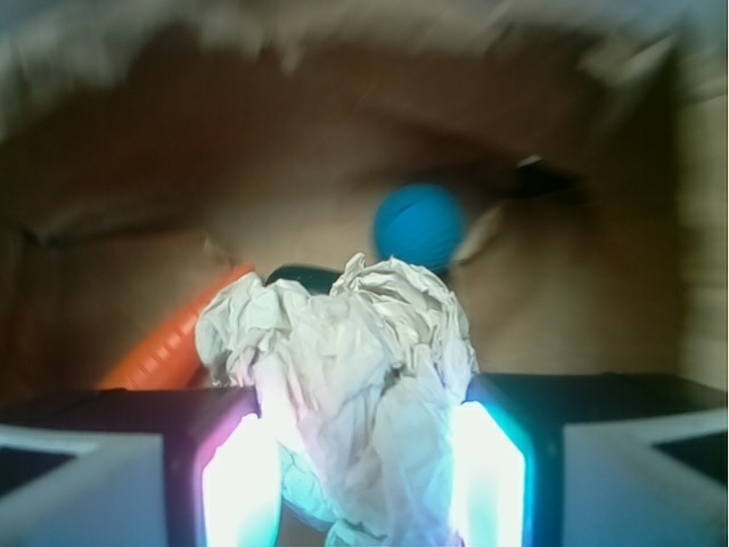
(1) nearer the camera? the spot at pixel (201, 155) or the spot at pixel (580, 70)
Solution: the spot at pixel (580, 70)
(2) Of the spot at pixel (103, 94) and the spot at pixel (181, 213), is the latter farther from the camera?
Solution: yes
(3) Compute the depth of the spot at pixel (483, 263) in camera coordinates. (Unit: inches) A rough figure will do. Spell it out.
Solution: seven inches
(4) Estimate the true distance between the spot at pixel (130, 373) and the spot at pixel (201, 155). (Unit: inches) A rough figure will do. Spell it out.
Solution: four inches
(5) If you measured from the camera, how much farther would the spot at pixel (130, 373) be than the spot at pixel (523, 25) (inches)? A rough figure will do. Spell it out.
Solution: three inches
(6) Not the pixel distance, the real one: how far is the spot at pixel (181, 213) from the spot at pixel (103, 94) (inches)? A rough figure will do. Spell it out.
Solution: three inches
